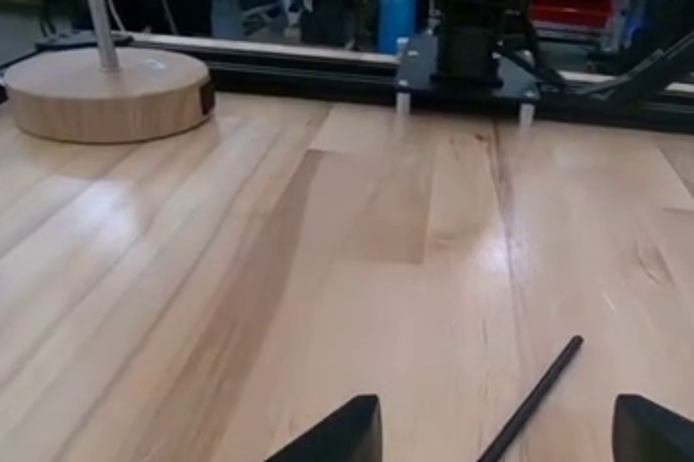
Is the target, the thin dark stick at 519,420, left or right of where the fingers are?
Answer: Looks like right.
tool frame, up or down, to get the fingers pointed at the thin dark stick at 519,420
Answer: Go down.
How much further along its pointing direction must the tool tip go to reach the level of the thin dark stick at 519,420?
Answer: Something like 0.119 metres.
